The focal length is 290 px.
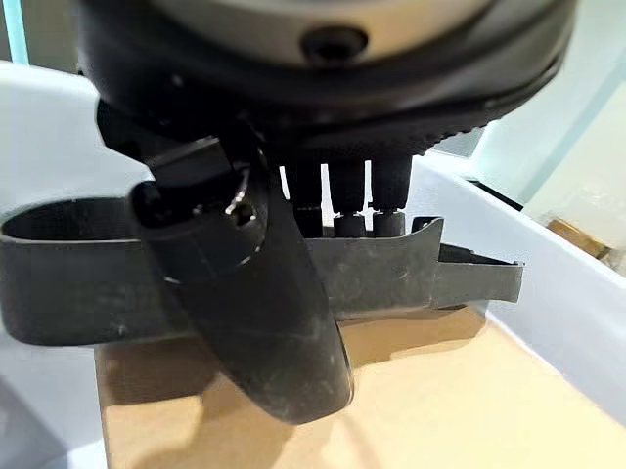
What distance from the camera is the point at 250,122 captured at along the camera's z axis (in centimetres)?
6.0

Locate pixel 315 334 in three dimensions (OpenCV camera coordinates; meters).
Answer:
(0.001, 0.025, 0.082)

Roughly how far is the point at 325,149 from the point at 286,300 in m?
0.038

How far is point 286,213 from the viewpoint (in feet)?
0.232

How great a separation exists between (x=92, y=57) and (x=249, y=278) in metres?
0.050

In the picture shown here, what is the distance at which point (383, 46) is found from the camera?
0.048 meters

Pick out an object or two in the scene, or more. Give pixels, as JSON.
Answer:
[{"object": "white plastic box", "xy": [558, 303]}]

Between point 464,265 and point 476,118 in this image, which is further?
point 464,265

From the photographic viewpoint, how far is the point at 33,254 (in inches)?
2.89

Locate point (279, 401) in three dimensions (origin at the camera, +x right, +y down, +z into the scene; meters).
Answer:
(-0.010, 0.047, 0.089)

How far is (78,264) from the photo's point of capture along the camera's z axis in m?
0.075

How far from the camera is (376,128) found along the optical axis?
0.205 feet

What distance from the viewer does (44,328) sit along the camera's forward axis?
0.079 metres

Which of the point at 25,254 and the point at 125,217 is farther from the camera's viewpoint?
the point at 125,217

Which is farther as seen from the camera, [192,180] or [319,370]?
[319,370]

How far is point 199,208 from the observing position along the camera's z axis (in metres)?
0.062

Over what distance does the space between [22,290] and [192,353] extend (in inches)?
2.04

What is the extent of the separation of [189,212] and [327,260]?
46 millimetres
